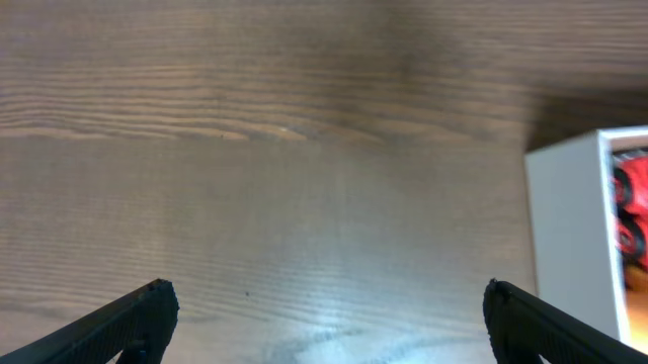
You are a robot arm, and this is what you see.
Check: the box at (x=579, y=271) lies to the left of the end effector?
no
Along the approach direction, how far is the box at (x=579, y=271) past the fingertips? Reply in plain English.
Projected onto the approach axis, the distance from the fingertips to the box at (x=579, y=271) comes to 10.9 centimetres.
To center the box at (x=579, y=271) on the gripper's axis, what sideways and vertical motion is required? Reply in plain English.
In the tool frame, pointing the fingers straight at the box at (x=579, y=271) calls for a shift of 17.9 centimetres to the right and 8.6 centimetres down.
